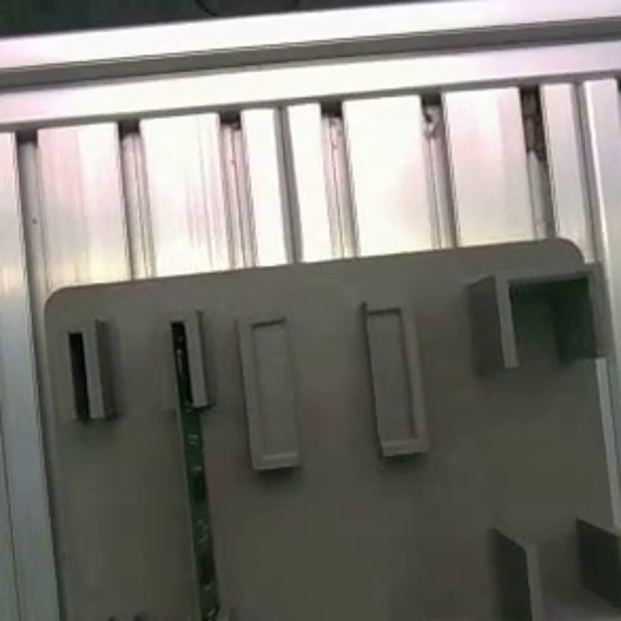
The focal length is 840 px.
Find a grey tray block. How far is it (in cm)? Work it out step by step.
Position in the image: (351, 543)
Edges: (64, 575), (609, 523)
Apparent span = √((609 - 64)² + (575 - 523)²) = 547 px
Real span ≈ 20.7 cm
Distance from the camera = focal length × real span / apparent span = 840 × 20.7 / 547 = 31.8 cm
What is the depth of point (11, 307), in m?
0.322
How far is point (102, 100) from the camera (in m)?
0.325
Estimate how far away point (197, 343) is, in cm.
29.5
